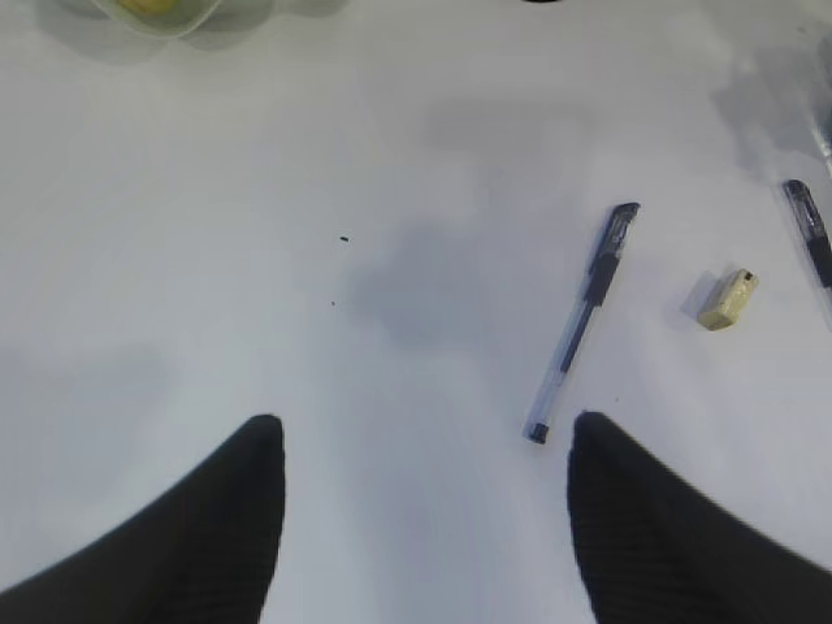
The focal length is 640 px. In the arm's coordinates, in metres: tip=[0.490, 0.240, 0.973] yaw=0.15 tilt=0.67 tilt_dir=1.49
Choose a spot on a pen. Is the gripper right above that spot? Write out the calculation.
Pen: at (605, 263)
Going straight down, the gripper lands at: (347, 467)
Offset right in the image ≈ 0.138 m
Offset up in the image ≈ 0.112 m
Image right, in the arm's axes = (cos(yaw), sin(yaw)) = (cos(0.15), sin(0.15)) = (0.989, 0.149)
Image up, in the arm's axes = (-sin(yaw), cos(yaw)) = (-0.149, 0.989)
Move = offset right × image right + offset up × image up = 0.138 × (0.989, 0.149) + 0.112 × (-0.149, 0.989) = (0.120, 0.131) m
Goal = tip + move = (0.490, 0.240) + (0.120, 0.131) = (0.610, 0.371) m
Length of the move = √(0.120² + 0.131²) = 0.178 m
Lined up (within 0.02 m)? 0.178 ≥ 0.02, so no
